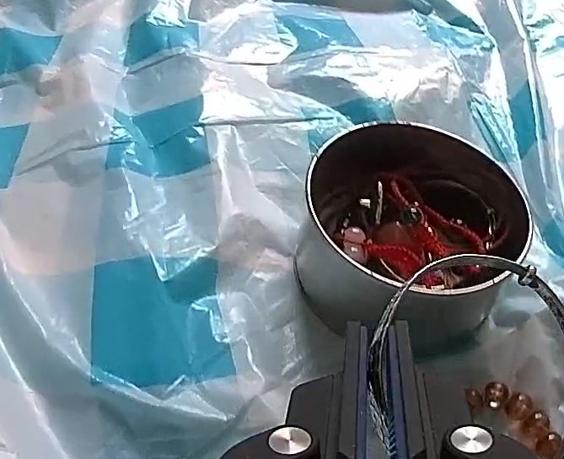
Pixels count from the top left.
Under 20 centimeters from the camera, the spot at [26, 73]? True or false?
false
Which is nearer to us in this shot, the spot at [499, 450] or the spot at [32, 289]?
the spot at [499, 450]
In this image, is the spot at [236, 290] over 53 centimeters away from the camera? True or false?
false
